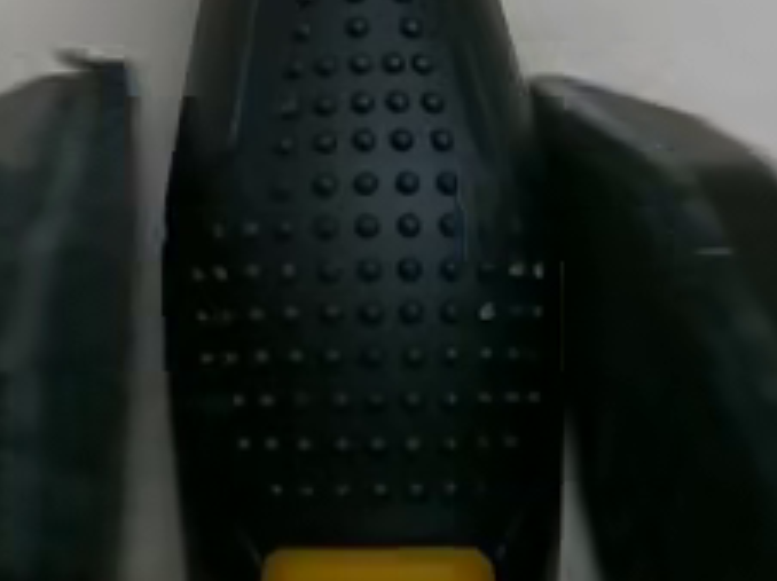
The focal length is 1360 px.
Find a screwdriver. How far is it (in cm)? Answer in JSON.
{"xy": [359, 276], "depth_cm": 7.8}
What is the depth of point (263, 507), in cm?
7.8
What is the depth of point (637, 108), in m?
0.084
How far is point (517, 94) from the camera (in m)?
0.087
